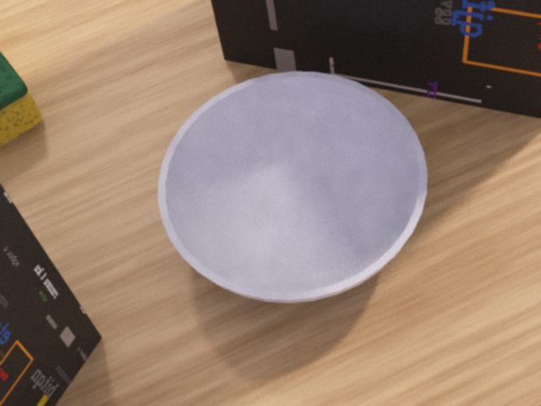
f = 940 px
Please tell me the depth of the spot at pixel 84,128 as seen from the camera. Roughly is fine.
about 43 cm
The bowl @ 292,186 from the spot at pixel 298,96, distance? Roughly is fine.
about 4 cm
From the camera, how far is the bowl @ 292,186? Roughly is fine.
about 40 cm
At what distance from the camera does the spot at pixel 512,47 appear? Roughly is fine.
about 38 cm
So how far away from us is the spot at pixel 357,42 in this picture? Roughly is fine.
about 40 cm
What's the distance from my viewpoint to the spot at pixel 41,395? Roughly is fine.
about 35 cm
